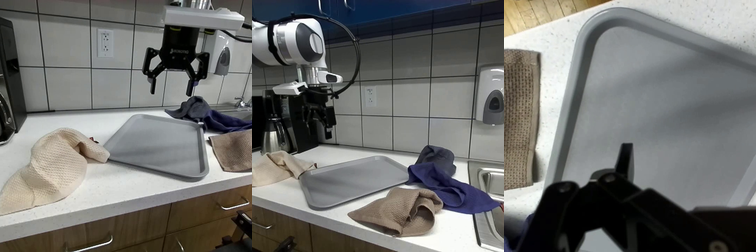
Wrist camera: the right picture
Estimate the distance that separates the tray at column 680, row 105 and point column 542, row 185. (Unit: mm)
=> About 247 mm
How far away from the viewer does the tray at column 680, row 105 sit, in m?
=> About 0.345 m
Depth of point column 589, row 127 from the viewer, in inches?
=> About 14.5 in
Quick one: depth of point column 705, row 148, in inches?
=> About 14.5 in
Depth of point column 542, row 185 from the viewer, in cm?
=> About 41.3 cm
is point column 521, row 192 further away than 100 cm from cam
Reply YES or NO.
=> NO
